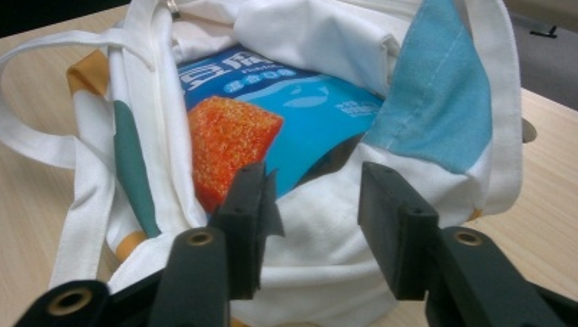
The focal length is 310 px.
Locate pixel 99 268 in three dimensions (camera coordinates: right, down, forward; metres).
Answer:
(-0.135, 0.075, 0.219)

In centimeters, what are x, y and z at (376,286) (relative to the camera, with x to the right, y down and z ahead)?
(5.0, 7.0, 17.9)

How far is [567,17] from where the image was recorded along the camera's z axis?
4.251 ft

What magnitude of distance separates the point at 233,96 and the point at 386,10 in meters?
0.128

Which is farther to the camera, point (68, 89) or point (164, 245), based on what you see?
point (68, 89)

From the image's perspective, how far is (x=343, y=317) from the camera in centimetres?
18.5

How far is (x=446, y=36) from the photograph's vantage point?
153 millimetres

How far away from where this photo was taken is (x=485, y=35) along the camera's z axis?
17.7 centimetres

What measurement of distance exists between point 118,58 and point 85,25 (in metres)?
0.312

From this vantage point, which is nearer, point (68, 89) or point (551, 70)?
point (68, 89)

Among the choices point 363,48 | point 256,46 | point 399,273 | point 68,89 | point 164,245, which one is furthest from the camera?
point 68,89

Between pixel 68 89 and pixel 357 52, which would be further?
pixel 68 89

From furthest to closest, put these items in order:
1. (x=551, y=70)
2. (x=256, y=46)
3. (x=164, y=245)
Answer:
1. (x=551, y=70)
2. (x=256, y=46)
3. (x=164, y=245)

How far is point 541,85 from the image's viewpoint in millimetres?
1669

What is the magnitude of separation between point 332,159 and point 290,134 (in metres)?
0.028

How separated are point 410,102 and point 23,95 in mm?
402

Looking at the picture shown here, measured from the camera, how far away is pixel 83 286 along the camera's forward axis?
0.186 ft

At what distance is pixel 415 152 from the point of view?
14.4cm

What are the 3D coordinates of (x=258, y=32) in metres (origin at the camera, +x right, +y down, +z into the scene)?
(-0.025, -0.110, 0.261)

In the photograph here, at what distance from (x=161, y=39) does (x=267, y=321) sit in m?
0.227

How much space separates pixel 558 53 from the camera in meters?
1.876

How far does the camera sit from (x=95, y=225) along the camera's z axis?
188 mm

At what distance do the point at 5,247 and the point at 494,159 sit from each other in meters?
0.337
